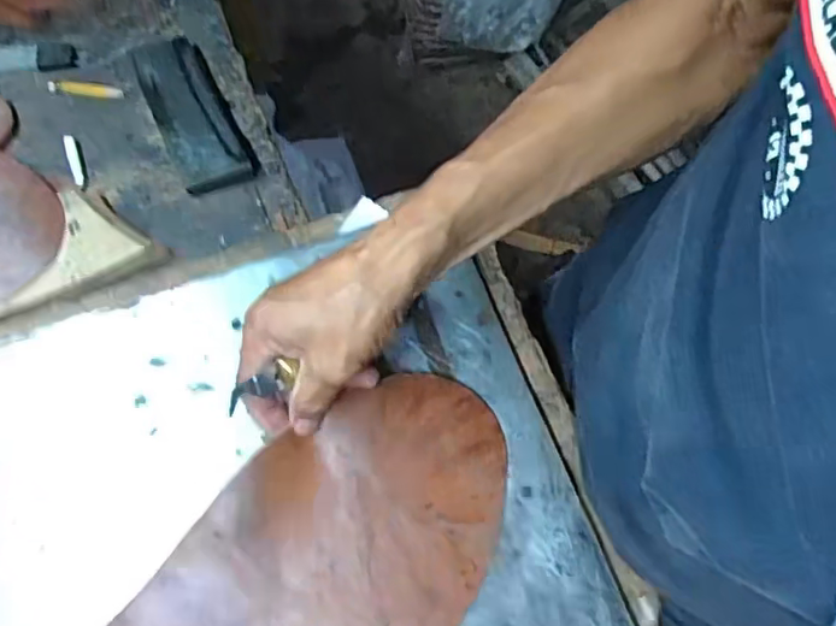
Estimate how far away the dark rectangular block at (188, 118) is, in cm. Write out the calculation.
Endpoints: (156, 43), (228, 187)
Physical span ≈ 12.6 cm
Apparent span = √((228 - 156)² + (187 - 43)²) = 161 px
Focal length ≈ 690 px
Distance from the camera = focal length × physical span / apparent span = 690 × 12.6 / 161 = 54.0 cm
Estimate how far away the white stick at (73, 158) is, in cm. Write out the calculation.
Endpoints: (68, 134), (83, 188)
Physical span ≈ 4.3 cm
Apparent span = √((83 - 68)² + (188 - 134)²) = 56 px
Distance from the camera = focal length × physical span / apparent span = 690 × 4.3 / 56 = 53.0 cm
